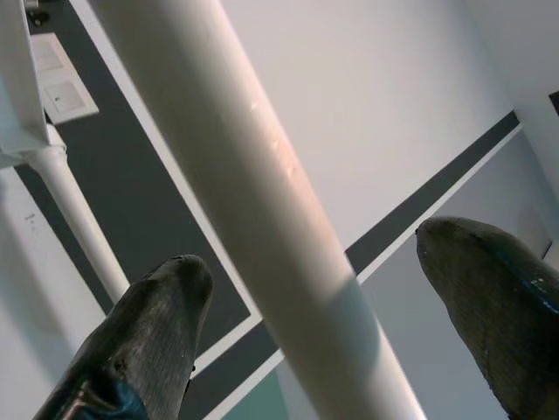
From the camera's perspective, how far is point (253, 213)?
0.068 m

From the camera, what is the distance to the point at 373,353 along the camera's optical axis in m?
0.076

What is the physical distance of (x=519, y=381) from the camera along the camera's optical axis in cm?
6.3

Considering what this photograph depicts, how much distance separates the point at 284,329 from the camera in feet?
0.244

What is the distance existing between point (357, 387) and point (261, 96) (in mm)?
64

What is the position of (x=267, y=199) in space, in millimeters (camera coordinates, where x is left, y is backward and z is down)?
(2, -68, -1)

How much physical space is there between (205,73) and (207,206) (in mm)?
26

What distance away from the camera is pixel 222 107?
0.221 feet

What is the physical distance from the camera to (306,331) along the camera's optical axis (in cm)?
7.3

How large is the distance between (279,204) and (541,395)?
55 mm

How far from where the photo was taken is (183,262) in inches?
3.38

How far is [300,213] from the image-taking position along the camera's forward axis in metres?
0.071

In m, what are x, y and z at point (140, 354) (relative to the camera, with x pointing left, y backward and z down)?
(0.024, -0.061, 0.026)

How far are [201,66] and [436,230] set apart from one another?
0.069 metres

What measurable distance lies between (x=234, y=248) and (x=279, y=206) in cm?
1.3

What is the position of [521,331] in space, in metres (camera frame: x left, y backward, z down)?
(-0.041, -0.061, 0.022)

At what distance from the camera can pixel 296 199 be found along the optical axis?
7.1 centimetres
